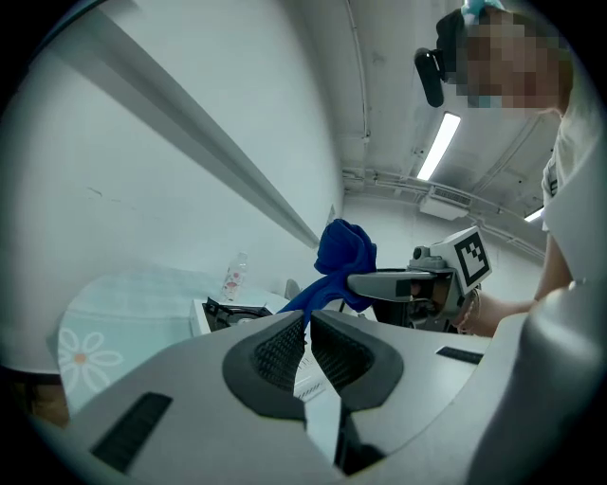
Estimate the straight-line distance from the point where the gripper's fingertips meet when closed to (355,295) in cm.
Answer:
7.5

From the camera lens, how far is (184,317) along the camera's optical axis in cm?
32.1

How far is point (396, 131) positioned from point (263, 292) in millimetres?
2729

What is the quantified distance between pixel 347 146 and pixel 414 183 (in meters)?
1.619

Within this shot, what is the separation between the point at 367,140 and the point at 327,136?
0.624 metres

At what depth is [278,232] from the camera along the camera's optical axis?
1.475m

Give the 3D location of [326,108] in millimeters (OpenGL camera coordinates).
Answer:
(281, 1671, -1407)

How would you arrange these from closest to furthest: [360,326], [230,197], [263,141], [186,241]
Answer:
1. [360,326]
2. [186,241]
3. [263,141]
4. [230,197]

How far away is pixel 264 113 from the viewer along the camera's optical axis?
0.688 meters

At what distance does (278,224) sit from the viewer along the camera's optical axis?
4.734 ft

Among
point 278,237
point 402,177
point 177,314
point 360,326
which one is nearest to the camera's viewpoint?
point 360,326

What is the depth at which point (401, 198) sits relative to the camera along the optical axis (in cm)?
302.7

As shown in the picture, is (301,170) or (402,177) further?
(402,177)

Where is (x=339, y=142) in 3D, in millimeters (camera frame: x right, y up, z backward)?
(583, 1661, -2096)

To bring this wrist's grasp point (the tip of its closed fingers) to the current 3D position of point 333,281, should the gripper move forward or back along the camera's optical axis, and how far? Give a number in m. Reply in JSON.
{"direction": "forward", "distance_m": 0.060}

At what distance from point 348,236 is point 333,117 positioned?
2344 millimetres

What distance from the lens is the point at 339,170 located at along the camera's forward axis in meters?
2.511

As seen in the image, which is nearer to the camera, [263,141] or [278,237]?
[263,141]

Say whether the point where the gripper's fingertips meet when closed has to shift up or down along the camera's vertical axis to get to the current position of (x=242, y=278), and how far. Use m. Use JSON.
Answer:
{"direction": "down", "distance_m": 0.100}

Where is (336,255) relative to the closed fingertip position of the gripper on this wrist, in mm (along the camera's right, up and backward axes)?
(34, 35, -76)

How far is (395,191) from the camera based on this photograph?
9.635 ft

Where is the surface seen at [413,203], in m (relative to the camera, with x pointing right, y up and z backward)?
(2.657, 0.924, -2.925)

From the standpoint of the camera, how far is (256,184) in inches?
39.86

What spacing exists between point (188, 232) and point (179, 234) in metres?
0.049

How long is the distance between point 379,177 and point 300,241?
7.311ft

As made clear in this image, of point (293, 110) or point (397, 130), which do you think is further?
point (397, 130)

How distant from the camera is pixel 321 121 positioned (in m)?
1.385
